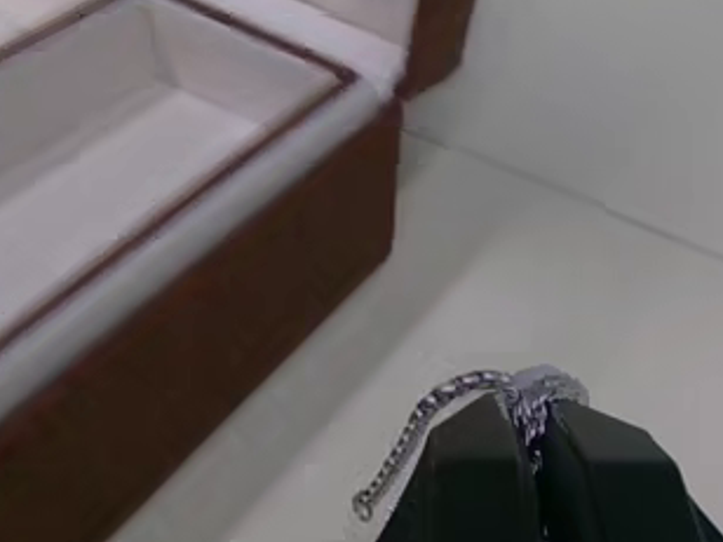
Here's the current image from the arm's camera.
<question>What is the distance between the camera and the spot at (66,425)? Answer in a sentence.</question>
<answer>The depth is 16.5 cm.</answer>
<question>Is the spot at (707,247) nearer than 20 cm to the camera or not?</question>
<answer>No</answer>
<question>Tell me whether the spot at (604,266) is closer to the camera than the spot at (238,489).</question>
<answer>No</answer>
<question>I'd like the distance from the camera to the spot at (369,151). Tell me briefly.</question>
<answer>Looks like 22.2 cm.</answer>
